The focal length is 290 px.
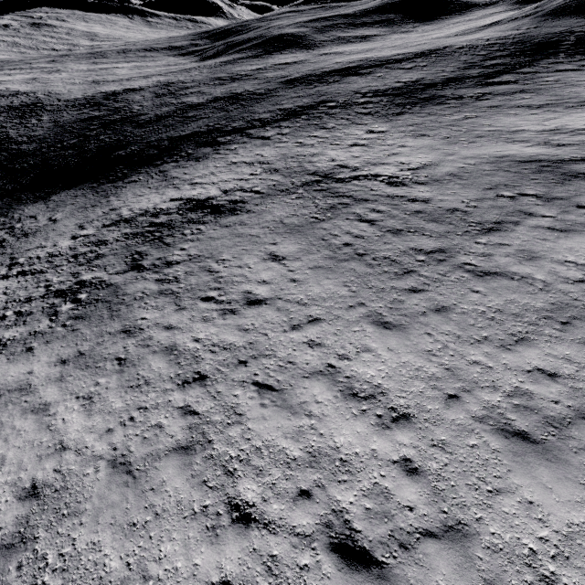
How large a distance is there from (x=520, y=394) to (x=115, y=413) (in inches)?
431

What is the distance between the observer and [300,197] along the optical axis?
59.8 feet

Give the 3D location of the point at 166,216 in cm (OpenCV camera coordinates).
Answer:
(-914, -555, 2127)

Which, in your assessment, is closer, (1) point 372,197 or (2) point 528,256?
(2) point 528,256

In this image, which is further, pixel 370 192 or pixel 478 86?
pixel 478 86

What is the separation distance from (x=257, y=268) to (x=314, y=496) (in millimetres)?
9329

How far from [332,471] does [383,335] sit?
13.6 ft

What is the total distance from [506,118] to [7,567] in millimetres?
32982

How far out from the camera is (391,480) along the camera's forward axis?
6.05 m

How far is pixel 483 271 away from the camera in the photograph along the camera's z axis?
10312 millimetres

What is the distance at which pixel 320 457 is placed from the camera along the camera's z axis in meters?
6.66

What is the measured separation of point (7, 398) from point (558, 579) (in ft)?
51.1

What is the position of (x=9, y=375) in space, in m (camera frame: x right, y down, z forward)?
(-11.18, 3.27, 11.56)

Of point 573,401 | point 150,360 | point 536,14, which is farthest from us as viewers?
point 536,14

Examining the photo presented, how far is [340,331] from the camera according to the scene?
9.49m

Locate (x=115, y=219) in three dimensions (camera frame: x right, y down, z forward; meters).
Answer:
(-14.29, -5.87, 23.62)

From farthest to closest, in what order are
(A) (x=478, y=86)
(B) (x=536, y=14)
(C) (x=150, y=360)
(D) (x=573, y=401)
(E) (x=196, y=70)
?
(E) (x=196, y=70) → (B) (x=536, y=14) → (A) (x=478, y=86) → (C) (x=150, y=360) → (D) (x=573, y=401)

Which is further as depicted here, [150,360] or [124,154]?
[124,154]

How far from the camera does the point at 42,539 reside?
652cm

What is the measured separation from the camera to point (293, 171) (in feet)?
71.7

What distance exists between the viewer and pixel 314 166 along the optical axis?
2161 cm

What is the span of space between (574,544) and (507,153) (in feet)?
63.5

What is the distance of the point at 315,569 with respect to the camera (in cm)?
523
